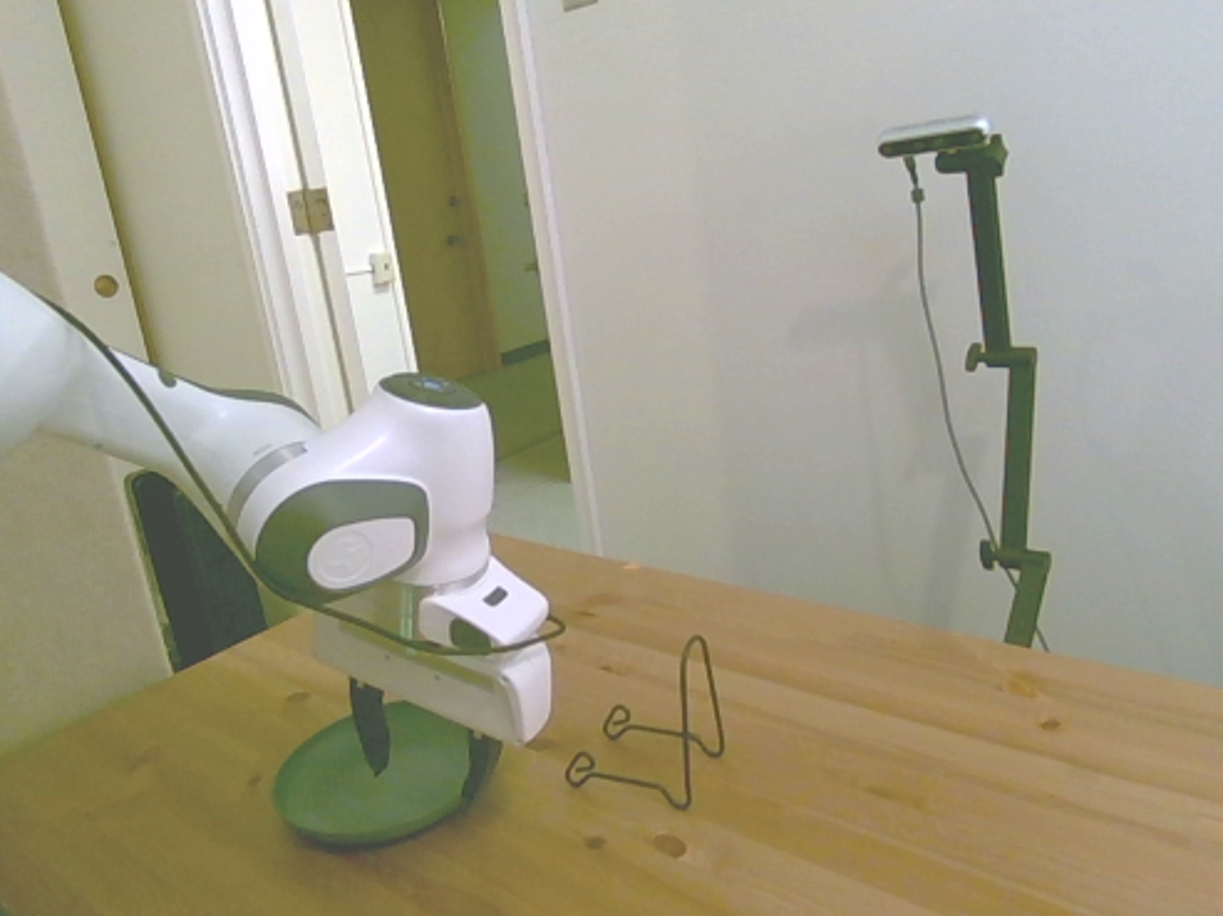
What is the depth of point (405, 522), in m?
0.606
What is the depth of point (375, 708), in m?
0.762
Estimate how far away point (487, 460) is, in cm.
65.4
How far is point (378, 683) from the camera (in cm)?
74.2
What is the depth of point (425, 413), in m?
0.617
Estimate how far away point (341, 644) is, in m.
0.745
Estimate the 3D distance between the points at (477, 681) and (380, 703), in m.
0.114
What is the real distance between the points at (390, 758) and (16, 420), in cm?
45.5
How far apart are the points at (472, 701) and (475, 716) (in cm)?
1.2
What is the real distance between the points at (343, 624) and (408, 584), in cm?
11.4
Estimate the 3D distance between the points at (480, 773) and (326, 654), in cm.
15.1
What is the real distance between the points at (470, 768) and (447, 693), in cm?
7.0
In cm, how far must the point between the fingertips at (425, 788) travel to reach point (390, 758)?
4.0
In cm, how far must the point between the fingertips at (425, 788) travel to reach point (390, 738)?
4.9
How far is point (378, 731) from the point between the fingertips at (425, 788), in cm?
6.2
